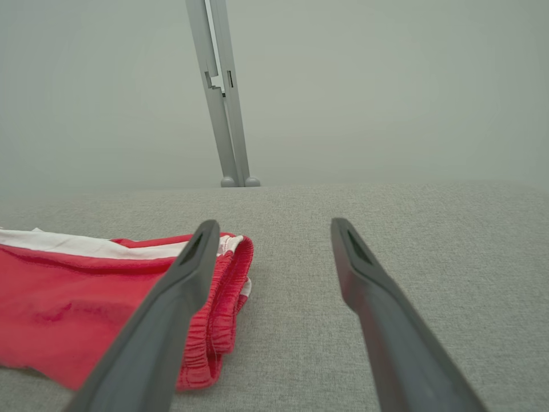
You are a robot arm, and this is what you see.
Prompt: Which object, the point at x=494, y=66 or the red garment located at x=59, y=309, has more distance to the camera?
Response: The point at x=494, y=66

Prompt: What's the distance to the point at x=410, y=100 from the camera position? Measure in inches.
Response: About 23.7 in

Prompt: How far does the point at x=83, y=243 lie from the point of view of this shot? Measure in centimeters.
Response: About 27.9 cm

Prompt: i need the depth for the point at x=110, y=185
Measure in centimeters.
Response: About 80.8 cm

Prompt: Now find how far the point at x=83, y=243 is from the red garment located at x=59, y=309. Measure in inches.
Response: About 3.1 in

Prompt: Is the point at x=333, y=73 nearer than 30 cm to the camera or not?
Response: Nope

